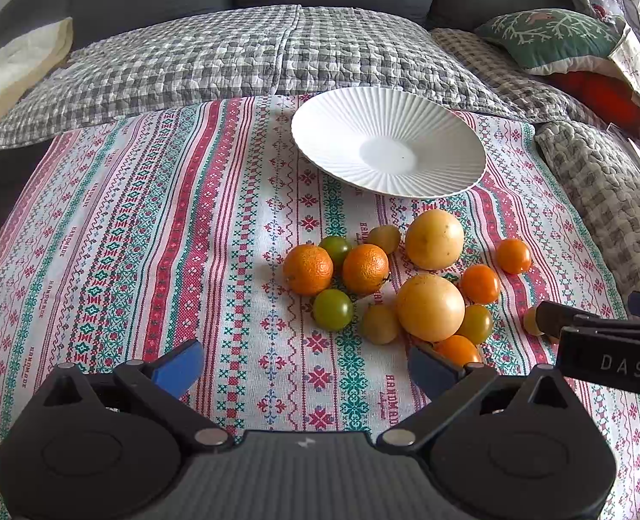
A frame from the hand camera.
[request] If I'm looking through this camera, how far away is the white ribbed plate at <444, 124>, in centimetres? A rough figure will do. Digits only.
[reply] 34
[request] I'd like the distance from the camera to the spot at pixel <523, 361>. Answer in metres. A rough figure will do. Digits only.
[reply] 0.21
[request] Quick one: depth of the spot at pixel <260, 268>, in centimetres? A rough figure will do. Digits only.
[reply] 25
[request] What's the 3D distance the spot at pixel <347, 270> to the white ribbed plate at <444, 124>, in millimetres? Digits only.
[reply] 246
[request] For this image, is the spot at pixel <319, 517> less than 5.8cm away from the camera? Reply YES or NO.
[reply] YES
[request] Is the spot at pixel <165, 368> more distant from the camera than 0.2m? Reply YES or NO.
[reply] NO
